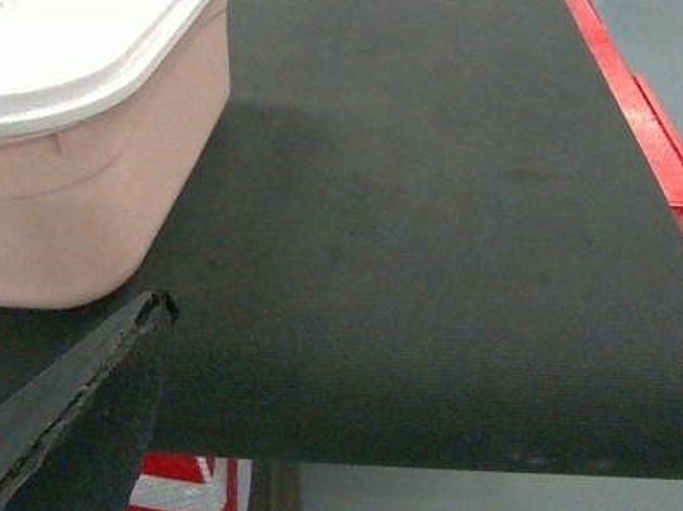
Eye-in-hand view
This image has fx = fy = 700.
I need to move sideways to line up with the box at column 11, row 175, and the move is 18.9 cm to the left.
